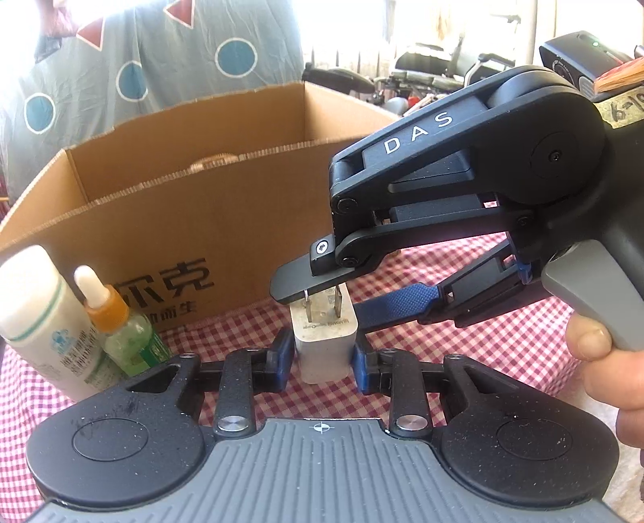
[request] which of the small dropper bottle seen at (121, 322) and pixel (293, 127) does the camera see from farther away
[reply] Pixel (293, 127)
[request] The open cardboard box seen at (201, 209) or the white plug charger seen at (324, 350), farther from camera?
[reply] The open cardboard box
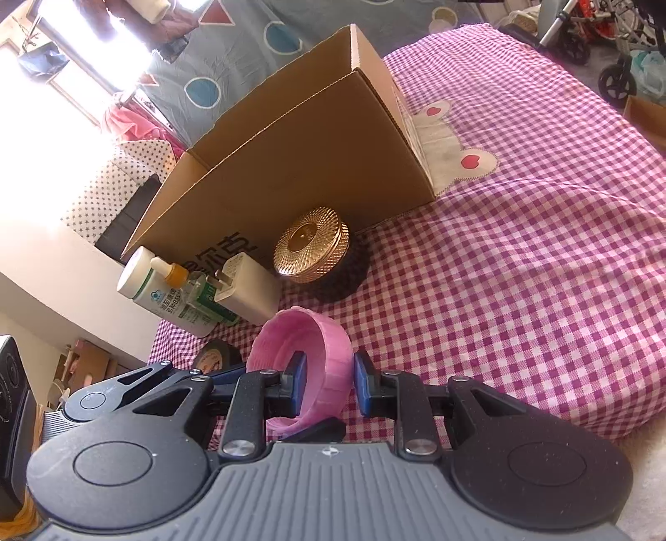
[request] which of the black tape roll seen at (217, 358) and pixel (264, 188) does the camera see from farther away
[reply] The black tape roll seen at (217, 358)
[request] Pixel (391, 83) or pixel (501, 399), farther from camera?
[reply] Pixel (391, 83)
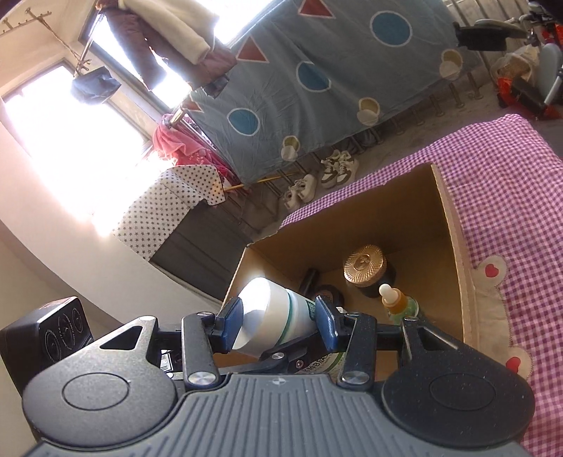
[request] which of pixel (178, 309) and the dropper bottle seen at (395, 298) does the camera see from farther away
[reply] Pixel (178, 309)
[request] Pixel (500, 226) or pixel (252, 87), farther from camera?
[reply] Pixel (252, 87)
